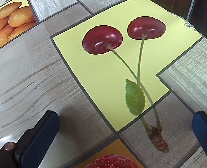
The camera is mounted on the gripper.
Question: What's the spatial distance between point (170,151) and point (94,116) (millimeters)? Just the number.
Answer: 60

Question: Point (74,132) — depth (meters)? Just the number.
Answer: 0.114

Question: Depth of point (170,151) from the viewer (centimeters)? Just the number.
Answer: 9.7

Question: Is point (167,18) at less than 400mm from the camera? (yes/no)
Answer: yes

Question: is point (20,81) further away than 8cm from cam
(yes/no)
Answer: yes

